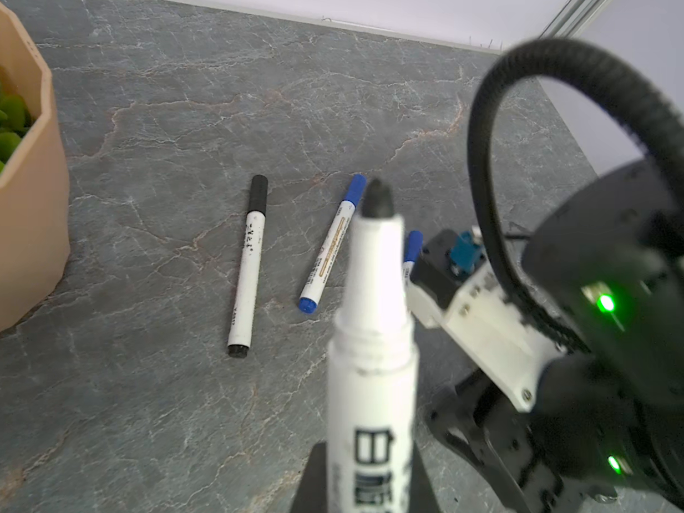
Which is at less depth: pixel <317, 146> or pixel <320, 2>?
Pixel <317, 146>.
I need to know: is pixel <383, 37> over 100 centimeters from the camera?
No.
how far pixel <383, 37> from pixel <187, 333>
A rough figure will do.
42 centimeters.
